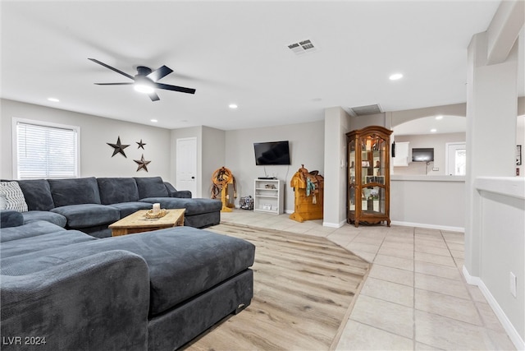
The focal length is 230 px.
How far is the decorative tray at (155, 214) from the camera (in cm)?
322.6
